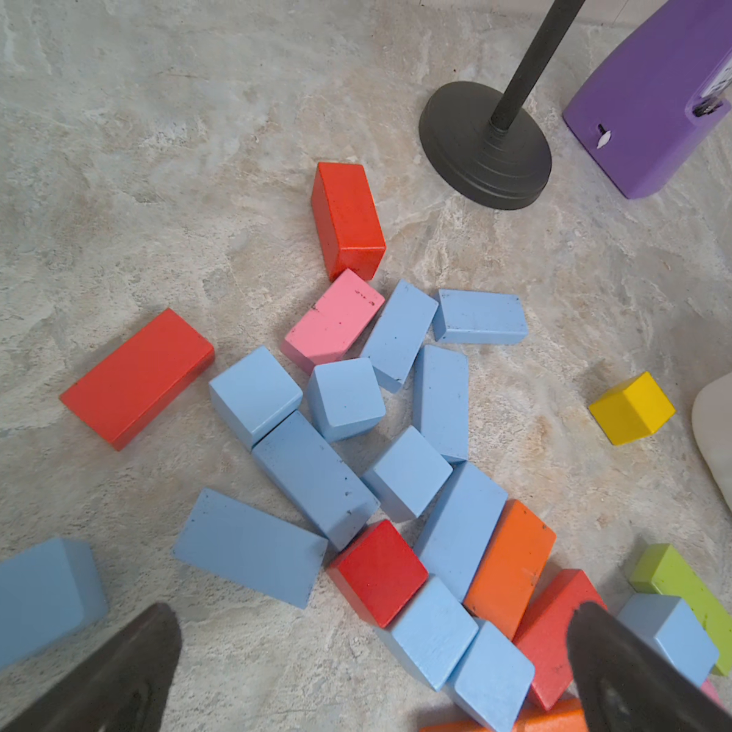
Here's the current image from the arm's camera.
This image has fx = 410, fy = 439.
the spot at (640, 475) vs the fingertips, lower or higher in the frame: higher
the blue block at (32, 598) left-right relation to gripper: left
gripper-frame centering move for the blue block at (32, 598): left by 4.4 inches / down by 1.2 inches
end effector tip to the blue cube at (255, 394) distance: 4.2 inches
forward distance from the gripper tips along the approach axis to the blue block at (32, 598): 1.0 inches
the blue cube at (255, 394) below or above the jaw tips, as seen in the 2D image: above
